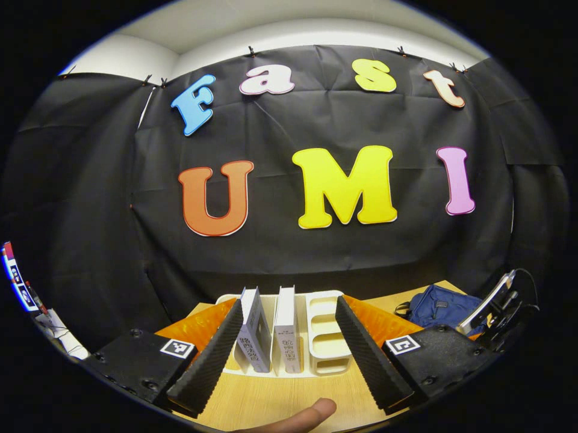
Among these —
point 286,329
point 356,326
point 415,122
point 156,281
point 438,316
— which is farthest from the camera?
point 156,281

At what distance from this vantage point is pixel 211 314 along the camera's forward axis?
10.5 centimetres

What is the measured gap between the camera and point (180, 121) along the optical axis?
614mm

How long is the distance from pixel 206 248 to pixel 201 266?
0.085 metres

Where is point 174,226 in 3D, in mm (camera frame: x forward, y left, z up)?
(626, 432, -41)

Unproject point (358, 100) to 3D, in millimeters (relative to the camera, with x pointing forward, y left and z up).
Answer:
(533, -248, 480)

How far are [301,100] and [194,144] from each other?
0.440 metres

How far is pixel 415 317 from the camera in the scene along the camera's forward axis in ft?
1.238

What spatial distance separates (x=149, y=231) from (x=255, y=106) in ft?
2.319

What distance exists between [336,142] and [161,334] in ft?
2.119

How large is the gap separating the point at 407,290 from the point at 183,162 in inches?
40.51

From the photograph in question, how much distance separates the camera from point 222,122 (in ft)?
1.981

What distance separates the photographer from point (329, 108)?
0.559m

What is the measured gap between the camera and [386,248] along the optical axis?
0.569 metres

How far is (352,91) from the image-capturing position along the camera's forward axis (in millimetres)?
530

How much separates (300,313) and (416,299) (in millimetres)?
390

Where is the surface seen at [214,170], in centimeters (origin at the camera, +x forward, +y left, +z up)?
(61.1, 26.2, 18.3)

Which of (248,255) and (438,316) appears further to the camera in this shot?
(248,255)

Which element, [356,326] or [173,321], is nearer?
[356,326]

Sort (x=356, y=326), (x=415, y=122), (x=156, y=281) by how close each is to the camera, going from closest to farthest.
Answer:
(x=356, y=326) → (x=415, y=122) → (x=156, y=281)

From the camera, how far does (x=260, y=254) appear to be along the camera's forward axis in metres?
0.608

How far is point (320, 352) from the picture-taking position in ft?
0.906
